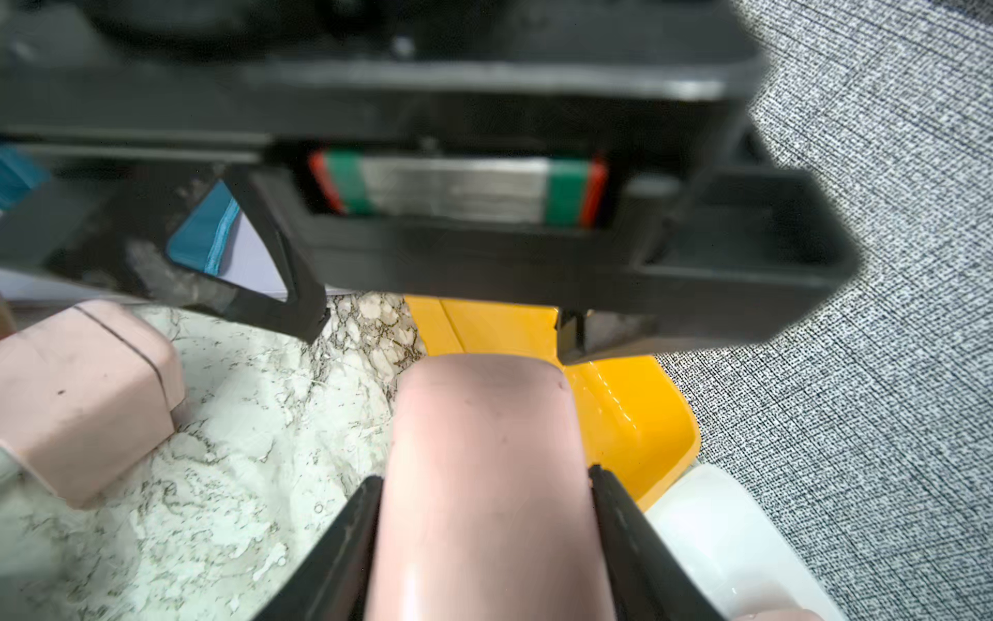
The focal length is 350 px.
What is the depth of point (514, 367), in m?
0.093
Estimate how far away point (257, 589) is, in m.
0.198
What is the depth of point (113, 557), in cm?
18.3
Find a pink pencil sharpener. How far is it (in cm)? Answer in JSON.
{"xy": [483, 484], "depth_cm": 7.6}
